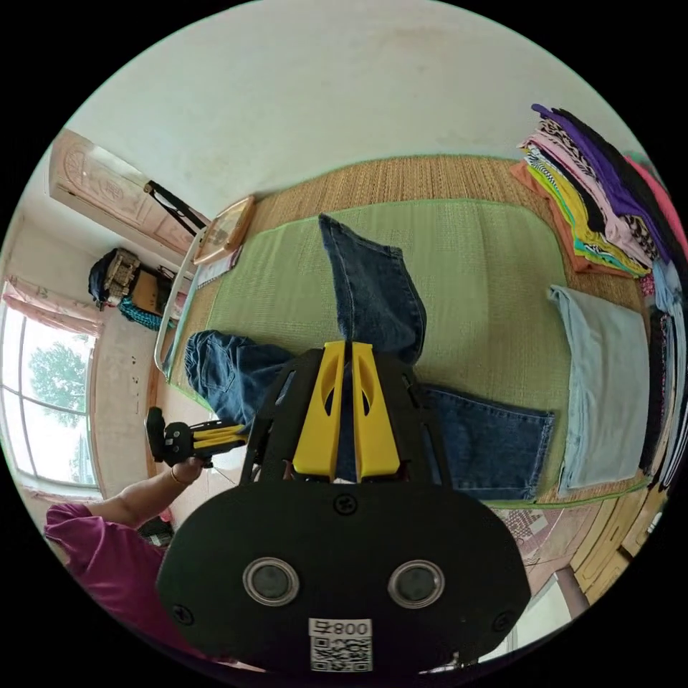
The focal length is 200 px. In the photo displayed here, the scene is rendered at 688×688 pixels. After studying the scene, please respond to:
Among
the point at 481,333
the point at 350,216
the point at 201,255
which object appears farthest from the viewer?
the point at 201,255

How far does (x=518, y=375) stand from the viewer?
333 mm

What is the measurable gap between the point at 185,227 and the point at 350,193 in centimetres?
143.2

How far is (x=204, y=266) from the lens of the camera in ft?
3.208

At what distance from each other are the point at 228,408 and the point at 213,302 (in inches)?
22.11

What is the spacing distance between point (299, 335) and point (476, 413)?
506 millimetres

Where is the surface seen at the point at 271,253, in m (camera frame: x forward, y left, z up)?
(0.735, 0.307, 0.402)

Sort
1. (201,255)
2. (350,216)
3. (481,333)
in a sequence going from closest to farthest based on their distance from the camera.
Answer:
1. (481,333)
2. (350,216)
3. (201,255)

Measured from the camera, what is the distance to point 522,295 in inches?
13.84

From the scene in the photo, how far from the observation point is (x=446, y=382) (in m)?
0.396

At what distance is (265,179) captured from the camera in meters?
0.760

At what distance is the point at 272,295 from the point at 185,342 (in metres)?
0.691

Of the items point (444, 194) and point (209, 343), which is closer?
point (444, 194)

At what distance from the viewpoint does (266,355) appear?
545mm

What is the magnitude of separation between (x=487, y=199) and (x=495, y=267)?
0.265 meters

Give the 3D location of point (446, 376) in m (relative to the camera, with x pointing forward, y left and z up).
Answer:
(0.399, -0.213, -0.054)

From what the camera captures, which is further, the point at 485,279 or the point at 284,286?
the point at 284,286

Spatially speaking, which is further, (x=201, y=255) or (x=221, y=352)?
(x=201, y=255)

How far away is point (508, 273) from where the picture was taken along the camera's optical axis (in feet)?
1.217

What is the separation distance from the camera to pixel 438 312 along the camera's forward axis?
1.410ft

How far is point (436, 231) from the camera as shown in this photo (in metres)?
0.465

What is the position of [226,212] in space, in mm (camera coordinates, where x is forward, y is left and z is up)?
(957, 765, 879)

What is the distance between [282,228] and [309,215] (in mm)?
135
